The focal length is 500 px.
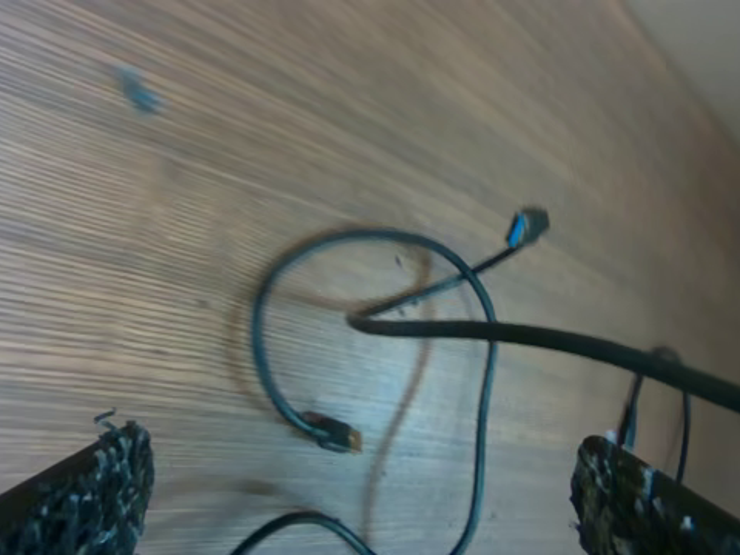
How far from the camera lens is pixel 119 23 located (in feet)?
0.662

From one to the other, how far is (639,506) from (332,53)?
249 millimetres

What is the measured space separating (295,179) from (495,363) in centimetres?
19.2

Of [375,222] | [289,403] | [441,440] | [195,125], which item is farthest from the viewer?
[441,440]

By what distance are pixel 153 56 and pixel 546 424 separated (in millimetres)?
356

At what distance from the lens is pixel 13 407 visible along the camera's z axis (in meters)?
0.185

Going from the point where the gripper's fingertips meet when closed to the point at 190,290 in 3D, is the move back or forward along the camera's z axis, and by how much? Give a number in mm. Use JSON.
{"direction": "forward", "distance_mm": 127}

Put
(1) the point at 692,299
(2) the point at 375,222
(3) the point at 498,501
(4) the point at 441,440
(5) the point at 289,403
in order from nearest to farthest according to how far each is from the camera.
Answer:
(5) the point at 289,403
(2) the point at 375,222
(4) the point at 441,440
(3) the point at 498,501
(1) the point at 692,299

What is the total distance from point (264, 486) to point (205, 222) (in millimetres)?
132

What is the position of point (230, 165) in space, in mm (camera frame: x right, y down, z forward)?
(-65, -52, 232)

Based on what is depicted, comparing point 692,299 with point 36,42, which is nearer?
point 36,42

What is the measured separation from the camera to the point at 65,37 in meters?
0.191

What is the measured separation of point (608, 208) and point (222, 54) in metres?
0.344

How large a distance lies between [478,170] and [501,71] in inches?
2.88

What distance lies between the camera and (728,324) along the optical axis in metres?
0.611

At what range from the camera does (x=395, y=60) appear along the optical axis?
0.287 m

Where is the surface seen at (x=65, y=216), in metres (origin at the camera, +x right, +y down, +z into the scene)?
(-0.118, -0.024, 0.193)

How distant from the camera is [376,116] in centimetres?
28.0

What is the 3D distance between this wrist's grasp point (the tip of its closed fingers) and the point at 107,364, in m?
0.152

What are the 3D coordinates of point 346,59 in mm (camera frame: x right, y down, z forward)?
(-13, -117, 267)

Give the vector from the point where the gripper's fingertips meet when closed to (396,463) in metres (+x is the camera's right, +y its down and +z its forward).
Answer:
(0.017, 0.077, 0.202)

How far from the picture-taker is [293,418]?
9.89 inches

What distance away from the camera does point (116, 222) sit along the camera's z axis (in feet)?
0.668

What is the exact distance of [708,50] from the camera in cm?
47.1

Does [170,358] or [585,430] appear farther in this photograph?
[585,430]

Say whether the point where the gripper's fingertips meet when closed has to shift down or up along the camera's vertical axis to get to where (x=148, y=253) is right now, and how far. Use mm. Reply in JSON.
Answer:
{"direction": "up", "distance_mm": 44}

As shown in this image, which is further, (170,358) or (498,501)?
(498,501)
